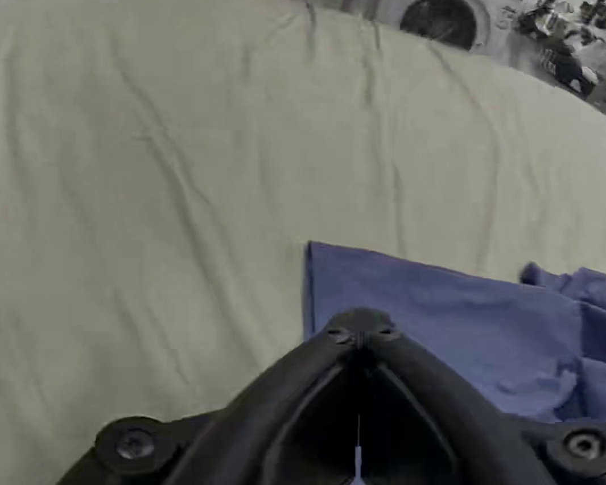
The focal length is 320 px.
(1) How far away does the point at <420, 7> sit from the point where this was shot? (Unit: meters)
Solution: 0.996 meters
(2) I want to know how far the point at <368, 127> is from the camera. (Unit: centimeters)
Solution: 37.2 centimeters
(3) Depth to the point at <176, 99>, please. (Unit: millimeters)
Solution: 330 millimeters
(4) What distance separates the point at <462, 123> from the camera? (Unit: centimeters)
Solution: 42.9 centimeters
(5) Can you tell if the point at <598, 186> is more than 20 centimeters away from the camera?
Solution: Yes
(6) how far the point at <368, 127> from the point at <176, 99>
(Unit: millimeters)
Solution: 234 millimeters
